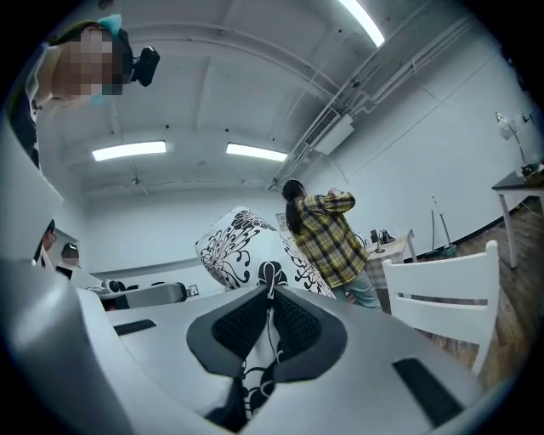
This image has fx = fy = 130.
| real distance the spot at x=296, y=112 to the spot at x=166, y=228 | 349.0 cm. |
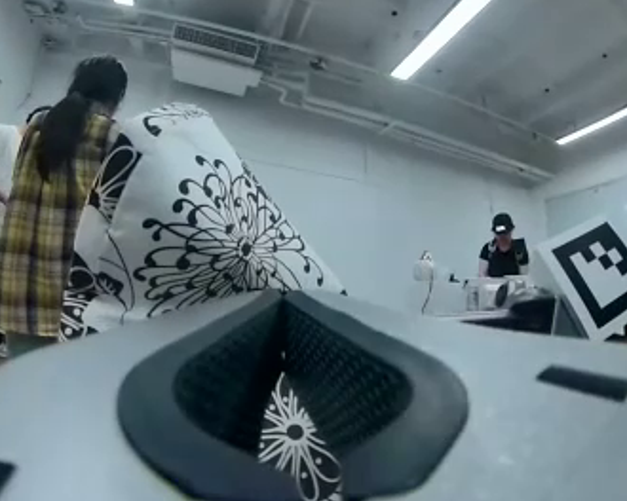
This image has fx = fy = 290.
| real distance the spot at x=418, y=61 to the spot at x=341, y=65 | 109.3 cm. |
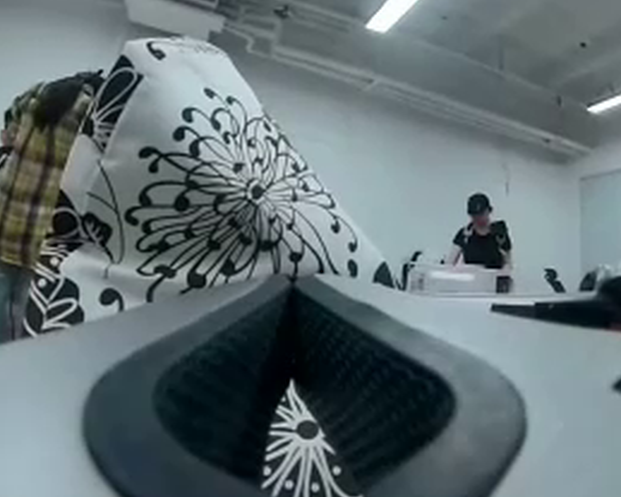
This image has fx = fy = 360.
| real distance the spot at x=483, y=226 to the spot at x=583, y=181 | 351.9 cm. |
